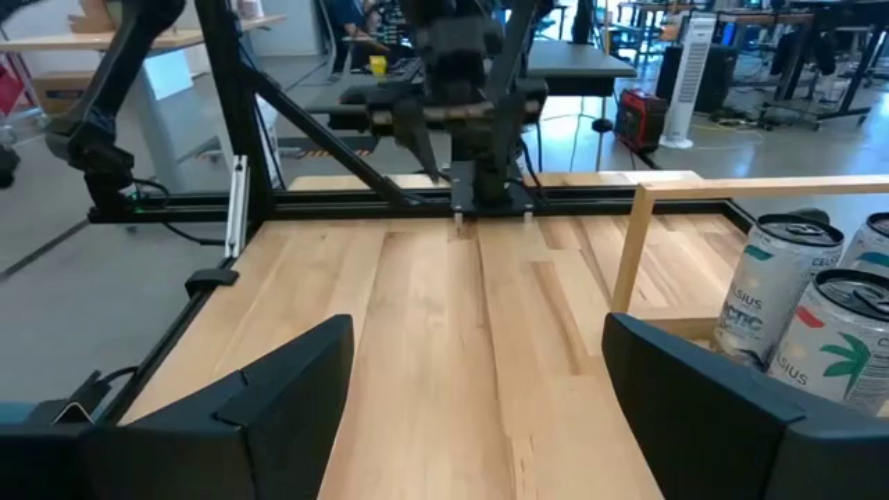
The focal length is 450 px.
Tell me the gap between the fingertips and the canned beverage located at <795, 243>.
Measured at the fingertips, my distance to the canned beverage located at <795, 243> is 13 inches.

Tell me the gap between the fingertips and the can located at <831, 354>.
Measured at the fingertips, my distance to the can located at <831, 354> is 11 inches.

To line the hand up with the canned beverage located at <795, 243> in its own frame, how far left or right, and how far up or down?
The sideways and vertical offset from the gripper's axis to the canned beverage located at <795, 243> is 10 inches right and 2 inches down.

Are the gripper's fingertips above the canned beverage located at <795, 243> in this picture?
No.

